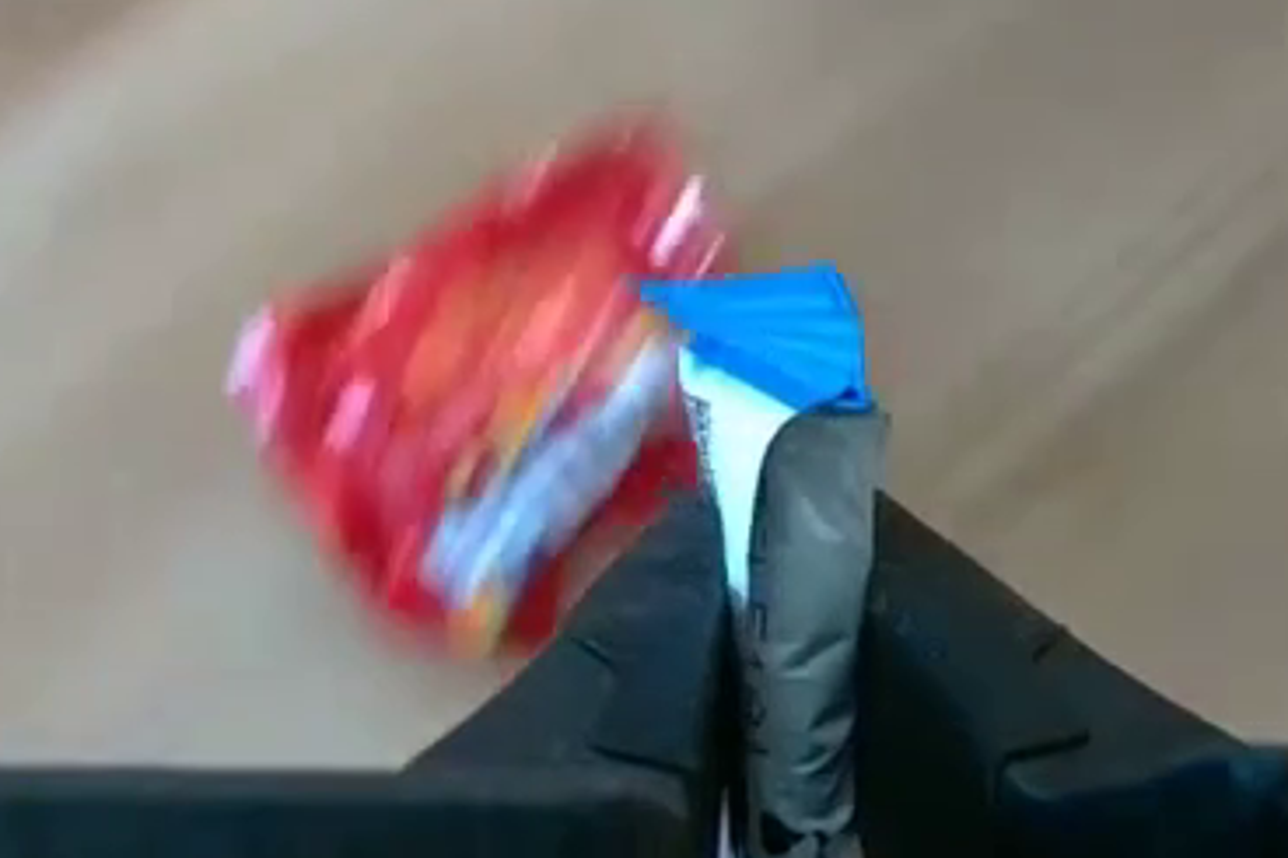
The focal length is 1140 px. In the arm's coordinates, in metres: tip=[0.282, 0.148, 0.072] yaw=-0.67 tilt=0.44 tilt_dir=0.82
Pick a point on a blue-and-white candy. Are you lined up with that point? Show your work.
Blue-and-white candy: at (775, 432)
Going straight down, the gripper lands at: (719, 510)
Offset right in the picture ≈ -0.004 m
Offset up in the picture ≈ 0.010 m
Picture right, in the arm's axes = (cos(yaw), sin(yaw)) = (cos(-0.67), sin(-0.67)) = (0.784, -0.621)
Picture up, in the arm's axes = (-sin(yaw), cos(yaw)) = (0.621, 0.784)
Move = offset right · picture right + offset up · picture up = -0.004 · (0.784, -0.621) + 0.010 · (0.621, 0.784) = (0.003, 0.010) m
New position = tip + move = (0.282, 0.148) + (0.003, 0.010) = (0.285, 0.158) m
Length of the move = √(0.003² + 0.010²) = 0.010 m
Lined up (within 0.02 m)? 0.010 < 0.02, so yes
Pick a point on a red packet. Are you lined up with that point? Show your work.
Red packet: at (467, 397)
Going straight down, the gripper lands at: (719, 510)
Offset right in the picture ≈ -0.041 m
Offset up in the picture ≈ 0.018 m
Picture right, in the arm's axes = (cos(yaw), sin(yaw)) = (cos(-0.67), sin(-0.67)) = (0.784, -0.621)
Picture up, in the arm's axes = (-sin(yaw), cos(yaw)) = (0.621, 0.784)
Move = offset right · picture right + offset up · picture up = -0.041 · (0.784, -0.621) + 0.018 · (0.621, 0.784) = (-0.021, 0.040) m
New position = tip + move = (0.282, 0.148) + (-0.021, 0.040) = (0.261, 0.188) m
Length of the move = √((-0.021)² + 0.040²) = 0.045 m
Lined up (within 0.02 m)? 0.045 ≥ 0.02, so no
